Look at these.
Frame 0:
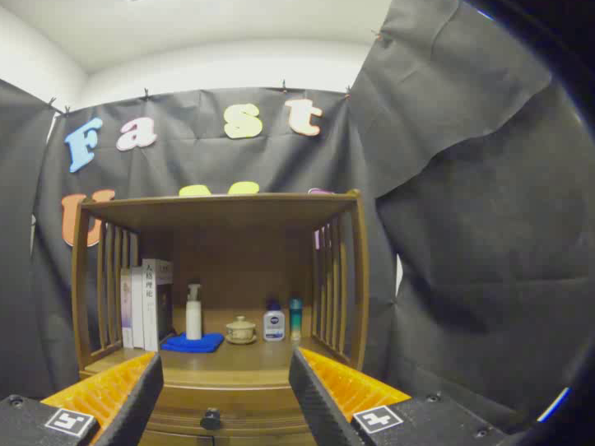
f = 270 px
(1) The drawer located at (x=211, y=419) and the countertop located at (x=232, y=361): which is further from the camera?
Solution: the countertop
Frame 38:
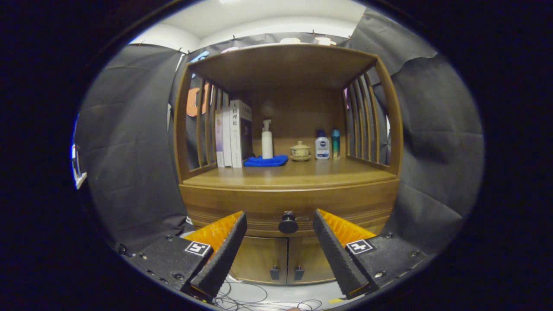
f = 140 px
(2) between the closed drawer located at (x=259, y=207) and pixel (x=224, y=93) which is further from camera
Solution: pixel (x=224, y=93)
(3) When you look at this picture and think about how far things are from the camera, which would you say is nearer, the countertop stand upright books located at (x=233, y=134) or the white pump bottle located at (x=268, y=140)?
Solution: the countertop stand upright books
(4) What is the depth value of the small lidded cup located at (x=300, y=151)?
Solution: 52.5 centimeters
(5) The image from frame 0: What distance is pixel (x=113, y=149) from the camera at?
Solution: 104.6 centimeters
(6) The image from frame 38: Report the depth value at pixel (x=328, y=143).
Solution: 55.0 centimeters
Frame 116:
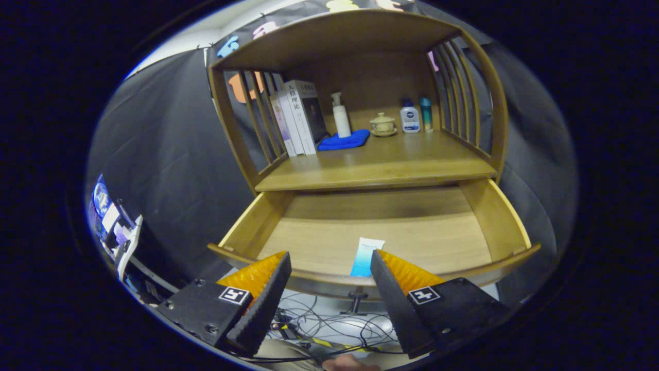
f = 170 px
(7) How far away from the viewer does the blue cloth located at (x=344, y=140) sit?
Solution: 47.1 centimeters
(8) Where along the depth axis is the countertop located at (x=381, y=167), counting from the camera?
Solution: 31.1 centimeters
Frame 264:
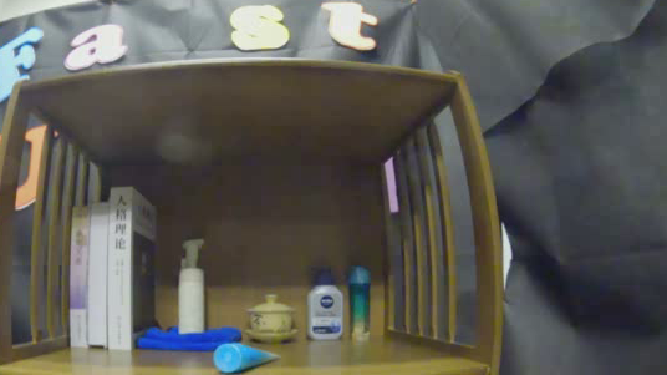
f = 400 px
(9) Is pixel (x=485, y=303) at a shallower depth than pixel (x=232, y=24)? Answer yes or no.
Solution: yes
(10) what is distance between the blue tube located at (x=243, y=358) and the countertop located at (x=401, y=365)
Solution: 17.9 centimeters
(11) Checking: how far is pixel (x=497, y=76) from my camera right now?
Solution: 102.8 centimeters
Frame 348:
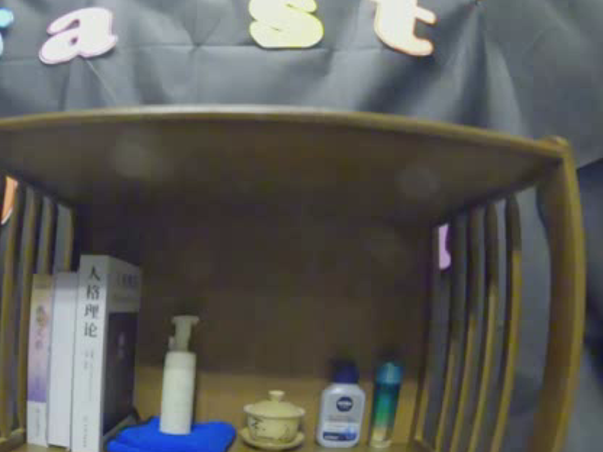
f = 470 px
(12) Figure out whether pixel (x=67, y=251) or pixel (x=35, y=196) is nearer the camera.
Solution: pixel (x=35, y=196)
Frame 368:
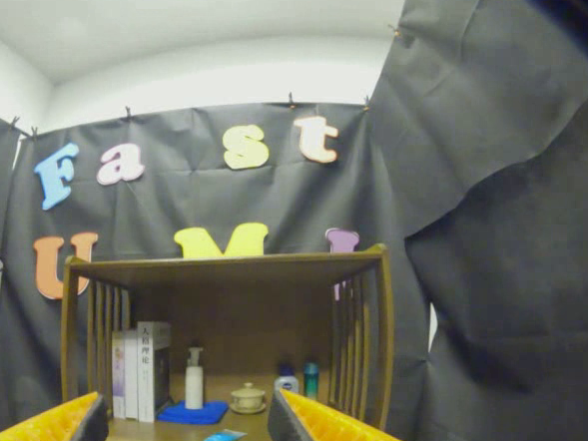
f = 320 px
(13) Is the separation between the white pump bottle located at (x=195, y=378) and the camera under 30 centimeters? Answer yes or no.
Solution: no
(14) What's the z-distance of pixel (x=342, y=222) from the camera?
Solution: 124.1 centimeters
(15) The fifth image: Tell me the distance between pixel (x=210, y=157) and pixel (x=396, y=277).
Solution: 36.1 centimeters
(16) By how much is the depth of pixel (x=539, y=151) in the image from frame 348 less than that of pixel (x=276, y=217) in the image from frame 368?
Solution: 84.1 centimeters
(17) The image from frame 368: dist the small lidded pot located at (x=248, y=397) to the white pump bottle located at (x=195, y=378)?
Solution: 14.3 centimeters
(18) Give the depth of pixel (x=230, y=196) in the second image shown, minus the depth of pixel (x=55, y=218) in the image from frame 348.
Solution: -28.9 centimeters
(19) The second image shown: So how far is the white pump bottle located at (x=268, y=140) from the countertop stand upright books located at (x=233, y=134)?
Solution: 15.8 centimeters
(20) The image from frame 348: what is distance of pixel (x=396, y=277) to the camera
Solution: 67.6 centimeters
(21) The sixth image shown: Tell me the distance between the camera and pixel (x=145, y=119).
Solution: 138.7 centimeters
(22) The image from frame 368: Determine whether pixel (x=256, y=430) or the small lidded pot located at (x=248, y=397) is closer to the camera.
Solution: pixel (x=256, y=430)
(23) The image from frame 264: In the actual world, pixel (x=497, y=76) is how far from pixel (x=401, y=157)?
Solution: 60.2 centimeters
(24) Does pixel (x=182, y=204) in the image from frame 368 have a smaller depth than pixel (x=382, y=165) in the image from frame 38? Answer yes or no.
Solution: no
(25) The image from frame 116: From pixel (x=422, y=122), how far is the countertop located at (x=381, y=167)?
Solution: 35.1 centimeters
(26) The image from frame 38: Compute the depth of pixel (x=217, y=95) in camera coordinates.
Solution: 45.2 centimeters
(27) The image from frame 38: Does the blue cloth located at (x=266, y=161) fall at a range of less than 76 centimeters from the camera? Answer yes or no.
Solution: yes
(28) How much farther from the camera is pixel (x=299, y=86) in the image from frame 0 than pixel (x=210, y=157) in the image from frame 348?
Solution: 101.6 centimeters
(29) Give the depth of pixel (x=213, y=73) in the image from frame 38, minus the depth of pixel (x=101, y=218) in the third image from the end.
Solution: -16.9 centimeters
